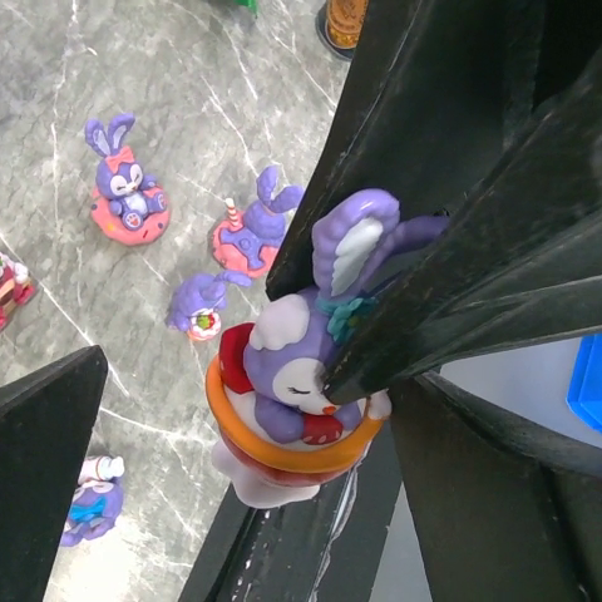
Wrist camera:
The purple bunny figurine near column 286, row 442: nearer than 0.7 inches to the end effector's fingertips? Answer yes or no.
no
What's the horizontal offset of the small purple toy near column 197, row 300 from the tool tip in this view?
1.7 inches to the left
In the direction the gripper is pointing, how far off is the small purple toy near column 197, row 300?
5.7 inches
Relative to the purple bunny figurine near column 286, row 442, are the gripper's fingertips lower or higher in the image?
higher
